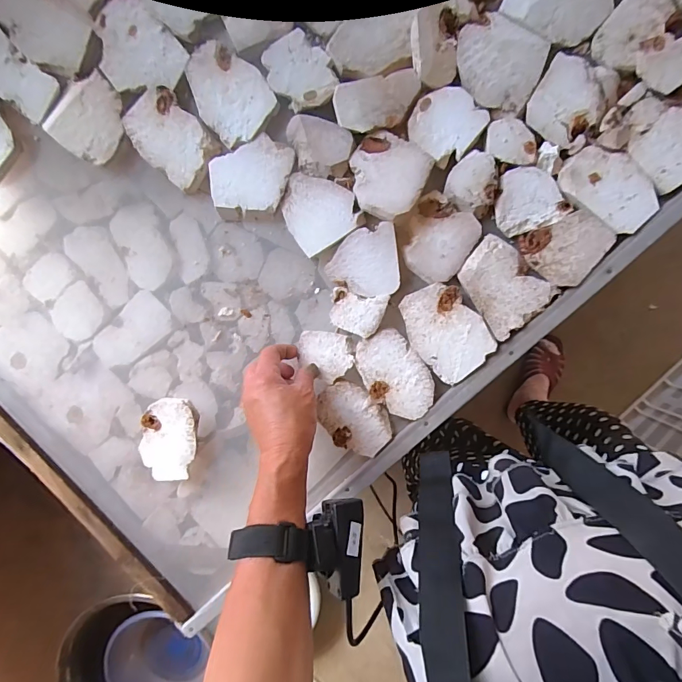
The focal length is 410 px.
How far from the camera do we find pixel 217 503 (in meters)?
0.542

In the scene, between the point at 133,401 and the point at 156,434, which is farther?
the point at 133,401

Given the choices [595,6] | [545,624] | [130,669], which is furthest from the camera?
[130,669]

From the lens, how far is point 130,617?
1140mm

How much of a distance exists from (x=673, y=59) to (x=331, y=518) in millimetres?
497

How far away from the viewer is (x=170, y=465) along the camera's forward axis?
46.7 centimetres

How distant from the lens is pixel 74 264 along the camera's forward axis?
512mm

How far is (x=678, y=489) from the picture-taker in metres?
0.311

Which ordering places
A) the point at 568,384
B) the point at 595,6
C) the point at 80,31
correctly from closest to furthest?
the point at 595,6 → the point at 80,31 → the point at 568,384

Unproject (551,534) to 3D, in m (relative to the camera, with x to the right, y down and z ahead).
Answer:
(0.144, 0.132, 0.282)

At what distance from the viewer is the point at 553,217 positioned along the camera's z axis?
0.402 m

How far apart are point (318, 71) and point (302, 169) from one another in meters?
0.094

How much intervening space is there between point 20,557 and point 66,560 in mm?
117

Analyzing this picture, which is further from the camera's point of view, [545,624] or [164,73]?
[164,73]

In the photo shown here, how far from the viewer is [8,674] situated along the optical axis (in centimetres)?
120.6

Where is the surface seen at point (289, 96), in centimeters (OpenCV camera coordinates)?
(-5.1, -24.0, 40.7)

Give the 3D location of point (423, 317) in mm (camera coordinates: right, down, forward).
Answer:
(85, -24, 423)

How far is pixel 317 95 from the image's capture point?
406 millimetres

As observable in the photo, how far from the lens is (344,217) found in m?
0.419

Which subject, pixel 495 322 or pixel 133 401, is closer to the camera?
pixel 495 322

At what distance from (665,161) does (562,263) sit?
12.8 centimetres

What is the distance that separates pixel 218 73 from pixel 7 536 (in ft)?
4.366

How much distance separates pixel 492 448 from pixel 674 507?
237 millimetres
